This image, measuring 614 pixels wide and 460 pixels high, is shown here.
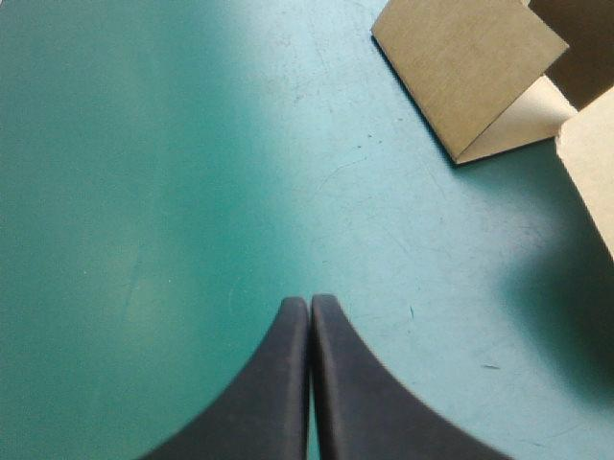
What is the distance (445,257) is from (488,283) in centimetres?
3.0

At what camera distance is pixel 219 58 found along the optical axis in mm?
464

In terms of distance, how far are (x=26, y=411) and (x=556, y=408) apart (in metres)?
0.30

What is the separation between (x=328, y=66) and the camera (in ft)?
1.42

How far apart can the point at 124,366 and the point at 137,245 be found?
8.8cm

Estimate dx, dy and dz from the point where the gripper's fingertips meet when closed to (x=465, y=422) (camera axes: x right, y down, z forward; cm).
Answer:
(8.3, 8.2, 13.1)

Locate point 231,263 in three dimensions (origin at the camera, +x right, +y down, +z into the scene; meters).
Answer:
(-0.050, 0.039, 0.328)

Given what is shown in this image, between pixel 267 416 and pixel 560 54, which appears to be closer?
pixel 267 416

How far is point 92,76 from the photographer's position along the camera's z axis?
0.48 meters

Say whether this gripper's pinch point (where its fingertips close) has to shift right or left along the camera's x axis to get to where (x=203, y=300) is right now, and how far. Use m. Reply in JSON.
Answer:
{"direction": "left", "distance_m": 0.068}

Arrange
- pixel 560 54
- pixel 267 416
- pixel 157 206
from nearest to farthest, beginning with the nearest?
pixel 267 416 → pixel 560 54 → pixel 157 206

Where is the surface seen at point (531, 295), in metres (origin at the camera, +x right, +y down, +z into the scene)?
(0.135, 0.053, 0.284)

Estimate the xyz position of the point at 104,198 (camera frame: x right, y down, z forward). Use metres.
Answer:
(-0.159, -0.006, 0.381)

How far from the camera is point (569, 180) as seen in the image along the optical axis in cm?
32.6

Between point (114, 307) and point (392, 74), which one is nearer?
point (114, 307)

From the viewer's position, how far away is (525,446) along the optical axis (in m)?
0.24

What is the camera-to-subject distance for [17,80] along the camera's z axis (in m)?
0.49

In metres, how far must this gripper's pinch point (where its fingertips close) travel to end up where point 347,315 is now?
0.18

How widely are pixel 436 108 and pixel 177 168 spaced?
0.21 m

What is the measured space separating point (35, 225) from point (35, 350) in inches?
4.18

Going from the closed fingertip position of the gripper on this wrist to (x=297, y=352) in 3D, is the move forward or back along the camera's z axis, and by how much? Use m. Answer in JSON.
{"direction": "back", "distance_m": 0.031}

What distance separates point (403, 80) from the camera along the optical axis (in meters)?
0.40

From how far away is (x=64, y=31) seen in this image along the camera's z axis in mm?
535

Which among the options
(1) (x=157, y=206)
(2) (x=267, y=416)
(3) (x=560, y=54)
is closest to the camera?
(2) (x=267, y=416)

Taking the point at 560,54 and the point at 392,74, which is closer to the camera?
the point at 560,54

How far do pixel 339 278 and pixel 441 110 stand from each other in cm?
15.3

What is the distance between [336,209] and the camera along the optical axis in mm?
341
